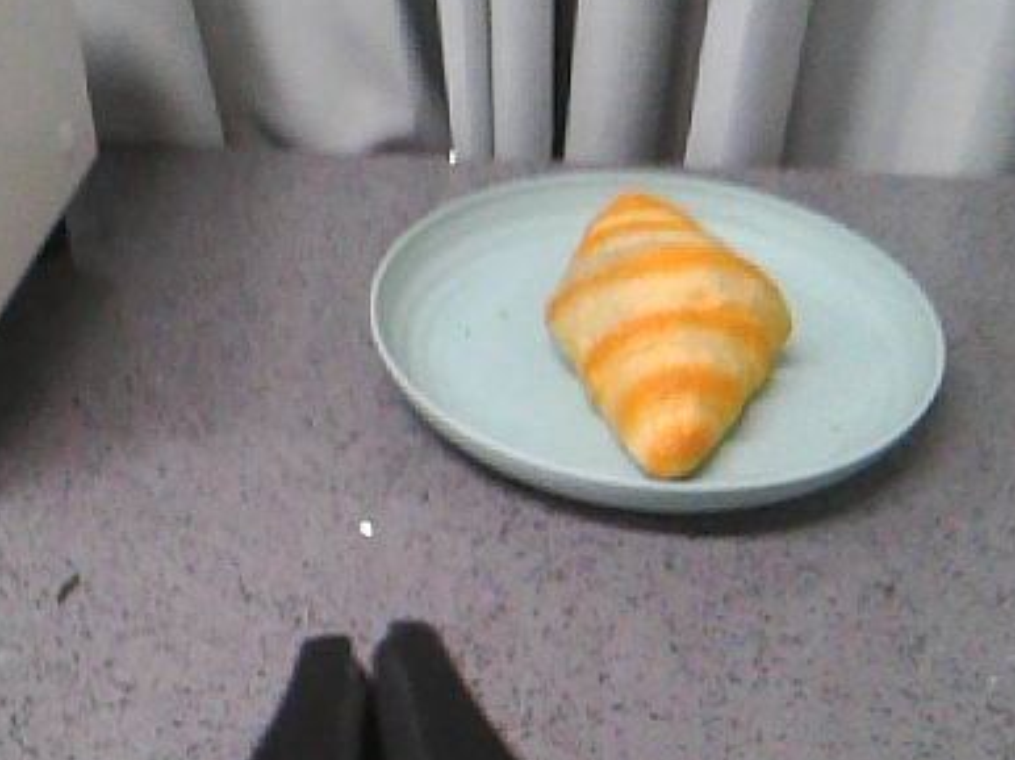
how wide the bread is? In mm, please. Roughly is fine. Number only. -> 79
What is the depth value of the plate? In mm, please. Roughly is fine. Number only. -> 519
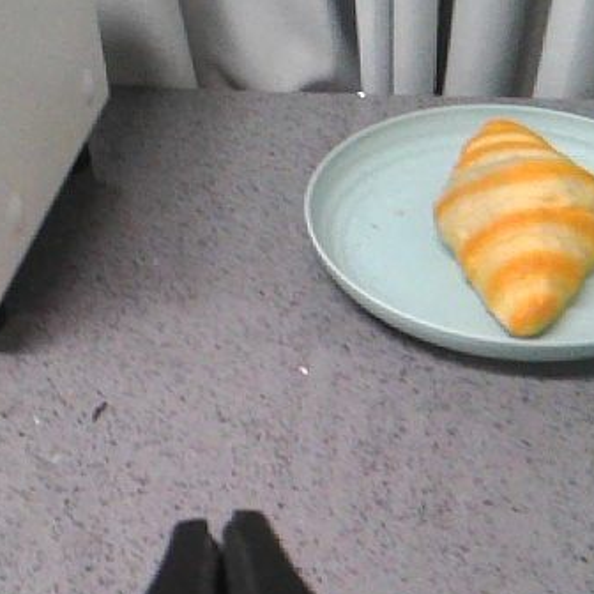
What is the depth value of the bread? In mm, please. Roughly is fine. Number only. -> 400
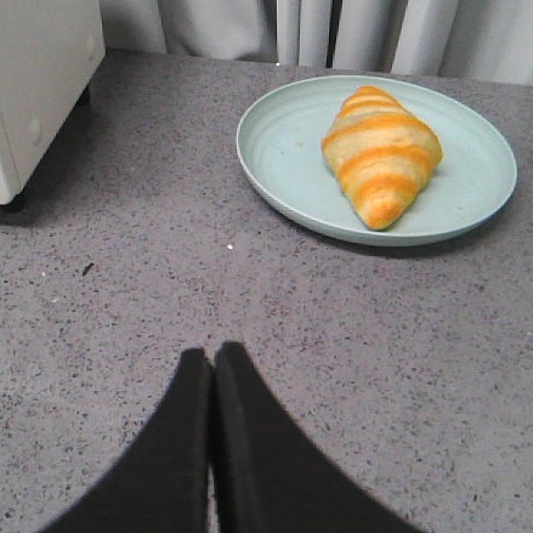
What is the depth value of the plate? In mm, please. Roughly is fine. Number only. -> 497
